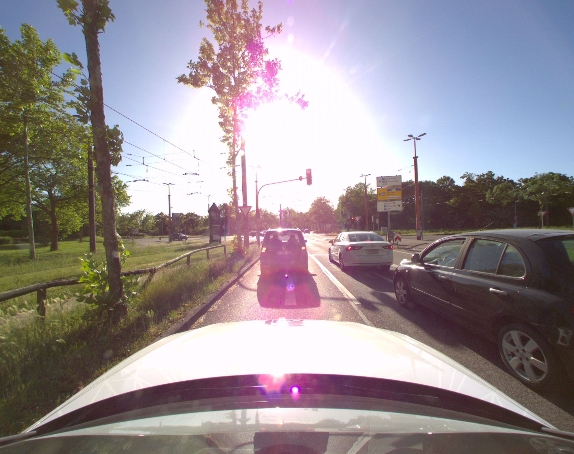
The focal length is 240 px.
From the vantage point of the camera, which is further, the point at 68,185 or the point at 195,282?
the point at 68,185

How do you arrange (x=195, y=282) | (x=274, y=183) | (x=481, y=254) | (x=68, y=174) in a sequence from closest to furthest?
(x=481, y=254) → (x=195, y=282) → (x=274, y=183) → (x=68, y=174)

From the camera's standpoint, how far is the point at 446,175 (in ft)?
227

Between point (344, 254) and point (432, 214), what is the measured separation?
64.5 m

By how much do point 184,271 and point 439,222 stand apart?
72.9m

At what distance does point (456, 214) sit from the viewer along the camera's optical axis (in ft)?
211

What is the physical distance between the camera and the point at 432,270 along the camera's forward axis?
3.80 meters

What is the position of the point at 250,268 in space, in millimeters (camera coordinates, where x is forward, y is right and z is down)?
(9662, -1510, 1676)

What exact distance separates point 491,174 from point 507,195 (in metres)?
24.6

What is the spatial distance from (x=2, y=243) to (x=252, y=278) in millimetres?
50218

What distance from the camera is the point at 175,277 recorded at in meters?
5.71

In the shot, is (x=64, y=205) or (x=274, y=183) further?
(x=64, y=205)

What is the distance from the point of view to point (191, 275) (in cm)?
696

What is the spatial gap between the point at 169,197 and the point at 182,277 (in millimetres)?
51565

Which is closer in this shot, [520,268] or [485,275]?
[520,268]

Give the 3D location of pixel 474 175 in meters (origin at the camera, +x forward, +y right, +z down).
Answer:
(63.85, 48.86, -13.32)

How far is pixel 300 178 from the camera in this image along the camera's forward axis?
17171 mm

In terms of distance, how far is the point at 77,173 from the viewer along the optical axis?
2098 cm

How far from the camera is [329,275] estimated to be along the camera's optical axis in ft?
25.9

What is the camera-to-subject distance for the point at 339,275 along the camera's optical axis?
26.2 feet

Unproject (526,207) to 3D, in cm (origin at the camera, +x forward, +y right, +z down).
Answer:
(5708, 5575, -439)

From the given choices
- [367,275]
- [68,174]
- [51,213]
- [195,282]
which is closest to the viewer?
[195,282]

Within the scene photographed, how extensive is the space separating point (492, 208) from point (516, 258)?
7692cm
